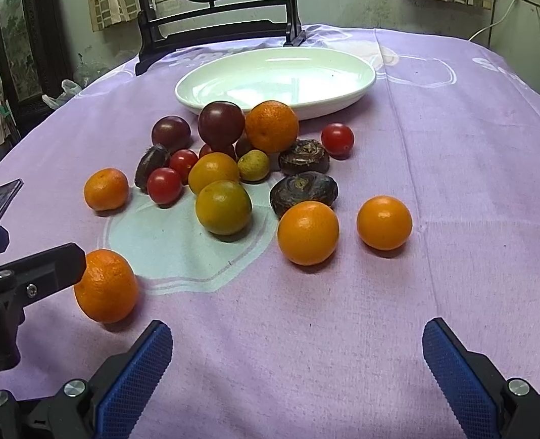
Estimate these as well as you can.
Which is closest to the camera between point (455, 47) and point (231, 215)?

Going with point (231, 215).

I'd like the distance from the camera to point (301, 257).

About 17.8 cm from the camera.

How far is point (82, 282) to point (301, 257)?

Roughly 13.2 cm.

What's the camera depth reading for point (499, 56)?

It's 47.5 cm away.

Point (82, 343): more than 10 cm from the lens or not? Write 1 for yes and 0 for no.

1

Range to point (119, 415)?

Around 6.6 cm.

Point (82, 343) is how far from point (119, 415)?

The distance is about 13.5 cm.

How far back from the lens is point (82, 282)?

Maybe 15.7 cm.

